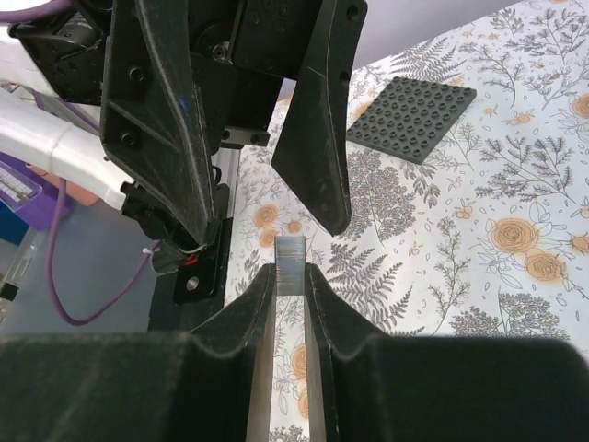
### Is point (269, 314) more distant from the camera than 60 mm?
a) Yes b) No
a)

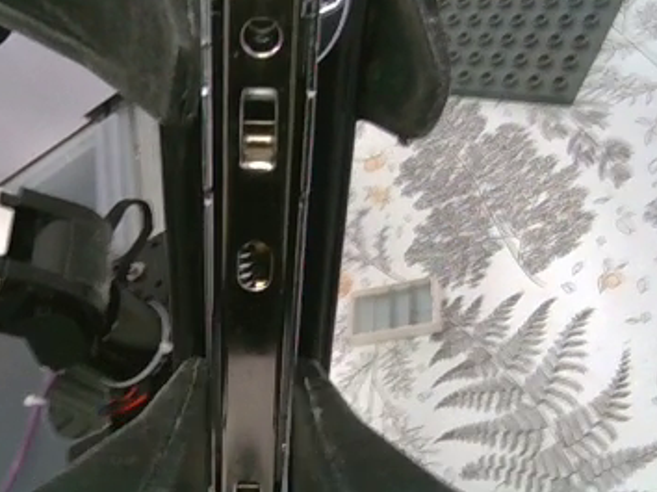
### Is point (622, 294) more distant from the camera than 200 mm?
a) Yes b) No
a)

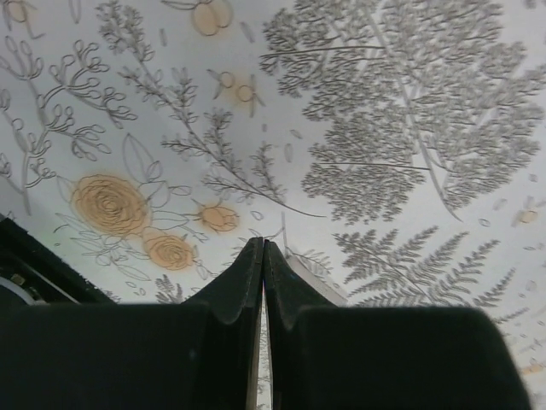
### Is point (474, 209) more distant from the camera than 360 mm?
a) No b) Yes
a)

